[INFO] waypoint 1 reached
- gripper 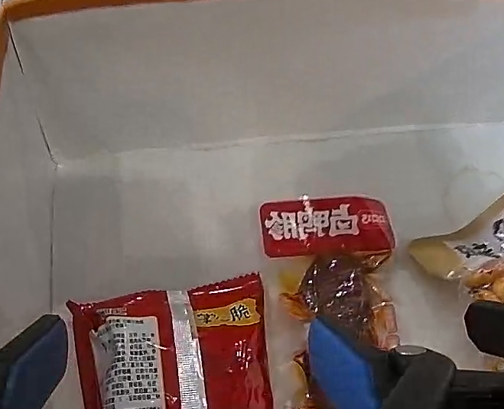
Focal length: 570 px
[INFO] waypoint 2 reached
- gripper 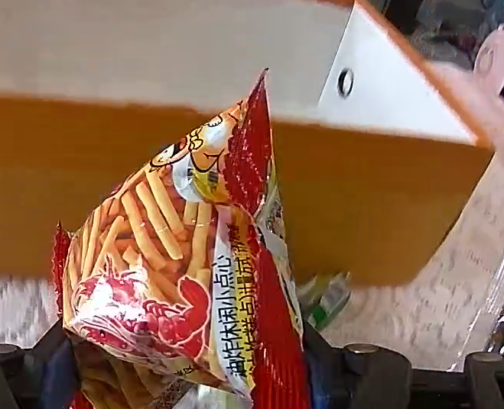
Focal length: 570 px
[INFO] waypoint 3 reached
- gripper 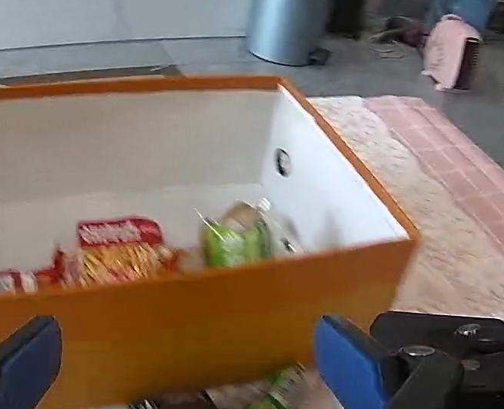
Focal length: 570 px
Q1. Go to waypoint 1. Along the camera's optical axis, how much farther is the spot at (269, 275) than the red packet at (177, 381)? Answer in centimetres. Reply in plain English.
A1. It's 5 centimeters deeper.

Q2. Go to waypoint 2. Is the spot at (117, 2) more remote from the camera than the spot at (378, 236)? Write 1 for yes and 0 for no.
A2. 1

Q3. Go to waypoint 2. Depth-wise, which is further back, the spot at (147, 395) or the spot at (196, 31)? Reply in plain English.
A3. The spot at (196, 31) is deeper.

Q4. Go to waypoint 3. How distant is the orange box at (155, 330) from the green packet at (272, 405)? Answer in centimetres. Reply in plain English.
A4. Estimated: 9 centimeters.

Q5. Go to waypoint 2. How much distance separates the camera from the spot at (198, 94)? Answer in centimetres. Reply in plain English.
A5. It's about 47 centimeters away.

